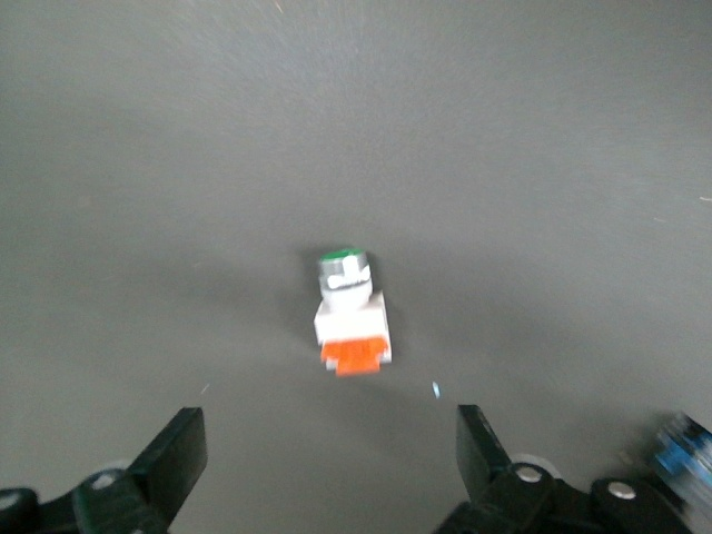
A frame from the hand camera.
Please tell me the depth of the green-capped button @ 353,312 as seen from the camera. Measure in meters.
The green-capped button @ 353,312 sits about 0.229 m away.

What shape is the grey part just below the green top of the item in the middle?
It is a short, round cylinder.

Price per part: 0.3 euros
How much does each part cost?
0.3 euros

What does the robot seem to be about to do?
It seems to be getting ready to pick up the small part with the green top and orange end.

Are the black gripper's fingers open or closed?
The fingers are open, with a wide gap between them.

